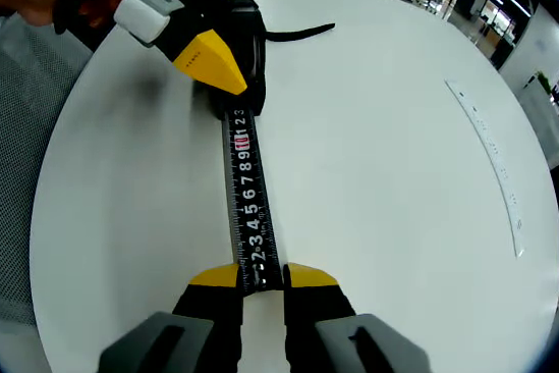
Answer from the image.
<question>Jaw opening for the tape measure located at 252,226? Tell me briefly.</question>
<answer>0.9 inches, roughly.</answer>
<question>Quick one: depth of the tape measure located at 252,226? Tell me briefly.</question>
<answer>Maybe 4.7 inches.</answer>
